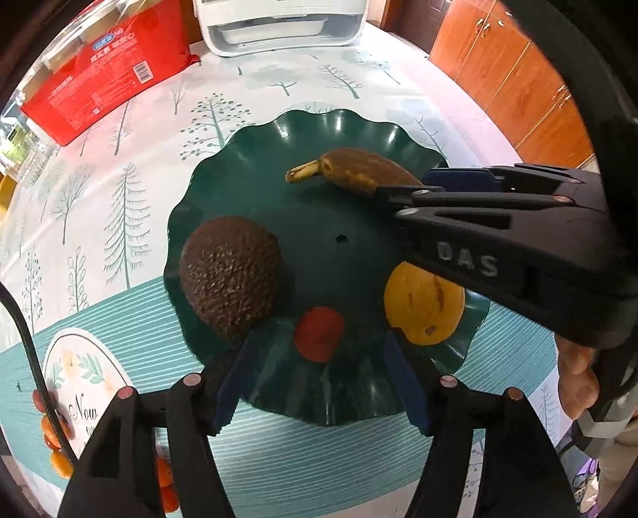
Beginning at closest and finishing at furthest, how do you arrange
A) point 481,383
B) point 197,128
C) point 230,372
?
point 230,372 < point 481,383 < point 197,128

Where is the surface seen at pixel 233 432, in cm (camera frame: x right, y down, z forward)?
(-6.1, 11.7, 14.0)

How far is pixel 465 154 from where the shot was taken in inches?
8.73

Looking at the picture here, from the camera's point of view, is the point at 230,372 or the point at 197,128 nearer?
the point at 230,372

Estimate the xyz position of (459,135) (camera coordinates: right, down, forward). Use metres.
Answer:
(0.174, -0.165, 0.231)

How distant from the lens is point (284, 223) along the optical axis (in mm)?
174

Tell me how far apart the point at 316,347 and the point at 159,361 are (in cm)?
12.4

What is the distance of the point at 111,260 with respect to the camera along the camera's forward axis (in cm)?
16.7

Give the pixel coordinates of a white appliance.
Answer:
[278,24]

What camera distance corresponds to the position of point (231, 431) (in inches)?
5.53

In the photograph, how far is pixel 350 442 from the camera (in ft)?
0.47

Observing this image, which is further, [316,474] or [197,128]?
[197,128]

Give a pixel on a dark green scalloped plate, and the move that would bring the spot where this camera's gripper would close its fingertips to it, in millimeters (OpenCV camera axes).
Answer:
[359,132], offset (37, -156, 58)

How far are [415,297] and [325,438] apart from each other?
116mm

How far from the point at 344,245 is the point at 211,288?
96 mm

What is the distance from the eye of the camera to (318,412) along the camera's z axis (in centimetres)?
12.7

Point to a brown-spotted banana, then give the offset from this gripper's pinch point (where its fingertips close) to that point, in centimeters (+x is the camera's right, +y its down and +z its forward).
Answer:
(354, 167), offset (2.7, -10.7, 3.1)

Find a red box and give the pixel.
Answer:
[104, 71]

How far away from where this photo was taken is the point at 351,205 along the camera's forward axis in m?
0.18

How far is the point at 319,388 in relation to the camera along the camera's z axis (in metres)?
0.14

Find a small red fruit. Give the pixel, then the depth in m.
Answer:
(319, 334), 0.132 m

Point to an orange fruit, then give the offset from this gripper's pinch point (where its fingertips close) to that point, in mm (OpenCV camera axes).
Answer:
(424, 302), offset (57, -18, -10)

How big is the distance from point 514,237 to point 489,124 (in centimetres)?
36.3
